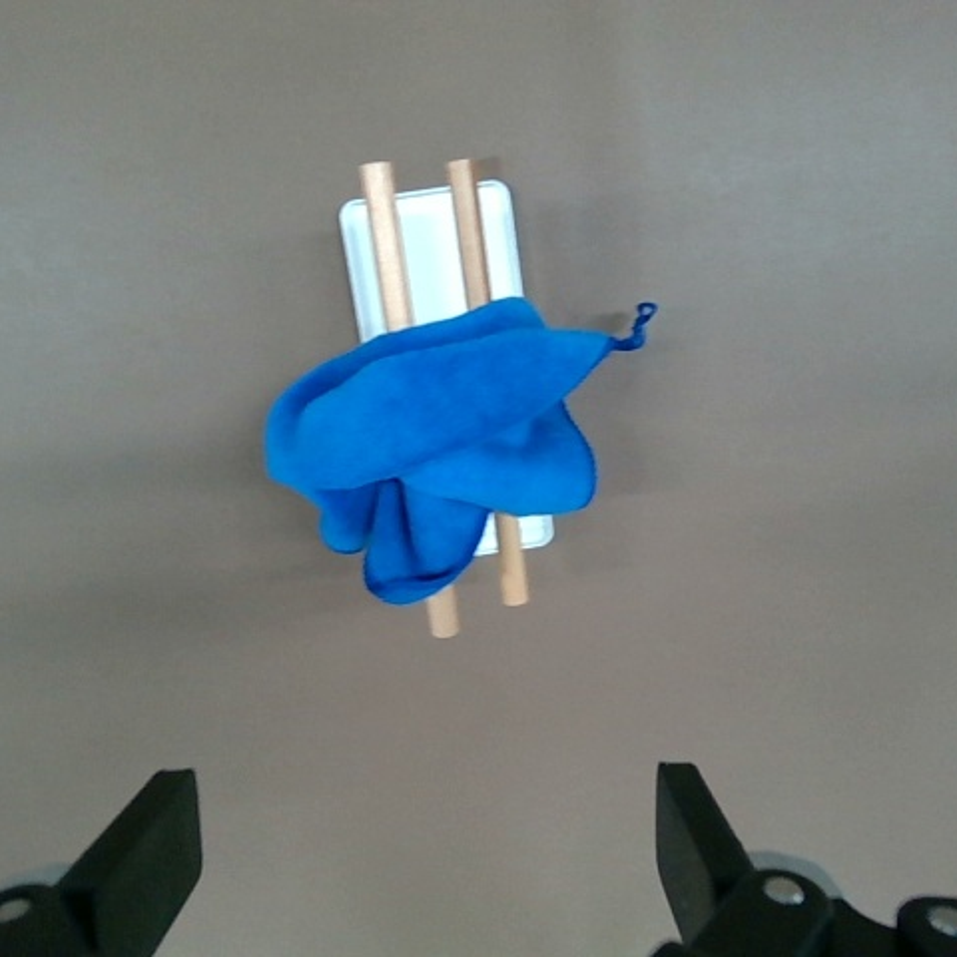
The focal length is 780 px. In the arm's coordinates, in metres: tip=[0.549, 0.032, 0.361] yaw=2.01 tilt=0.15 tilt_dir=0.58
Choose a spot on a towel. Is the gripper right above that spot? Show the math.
Towel: pixel (437, 427)
Going straight down, the gripper lands at: (449, 501)
Gap right in the picture ~ -0.005 m
Gap up in the picture ~ 0.040 m
Picture right, in the arm's axes = (cos(yaw), sin(yaw)) = (cos(2.01), sin(2.01)) = (-0.425, 0.905)
Picture up, in the arm's axes = (-sin(yaw), cos(yaw)) = (-0.905, -0.425)
Move = gap right * picture right + gap up * picture up = -0.005 * (-0.425, 0.905) + 0.040 * (-0.905, -0.425) = (-0.034, -0.022) m
Goal = tip + move = (0.549, 0.032) + (-0.034, -0.022) = (0.515, 0.010) m
Length of the move = sqrt((-0.034)**2 + (-0.022)**2) = 0.040 m
Lined up (within 0.02 m)? 0.040 >= 0.02, so no
